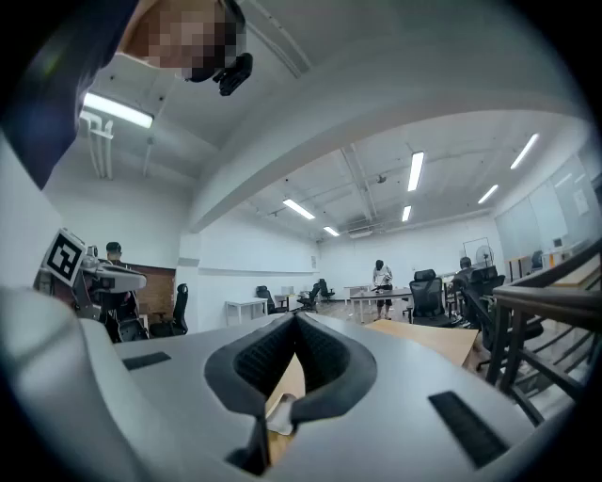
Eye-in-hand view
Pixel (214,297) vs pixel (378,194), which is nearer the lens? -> pixel (214,297)
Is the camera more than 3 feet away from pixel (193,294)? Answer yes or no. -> yes
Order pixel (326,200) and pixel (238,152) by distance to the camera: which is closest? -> pixel (238,152)
